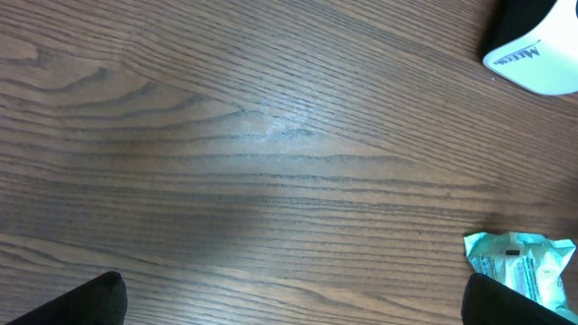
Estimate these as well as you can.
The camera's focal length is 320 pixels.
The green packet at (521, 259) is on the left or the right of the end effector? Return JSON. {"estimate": "right"}
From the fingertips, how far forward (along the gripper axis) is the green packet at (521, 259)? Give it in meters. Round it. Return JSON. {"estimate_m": 0.12}
